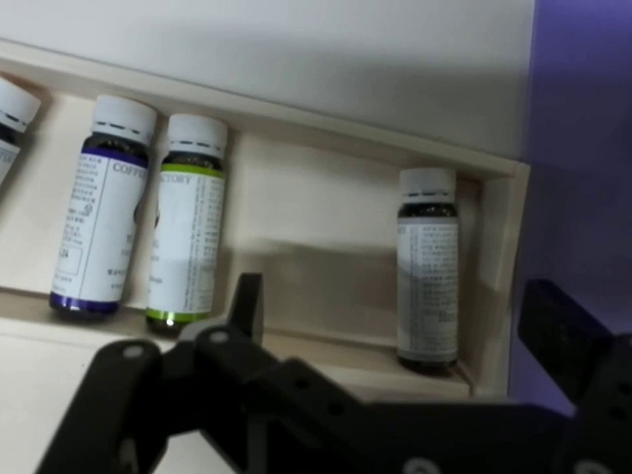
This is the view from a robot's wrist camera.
The white cap at pixel (427, 183) has a depth from the camera of 18.9 cm.
Checking point (51, 27) against point (479, 133), the farther from the camera turns out to be point (479, 133).
As the crow flies, the white cap at pixel (427, 183) to point (54, 357) is 16.1 cm.
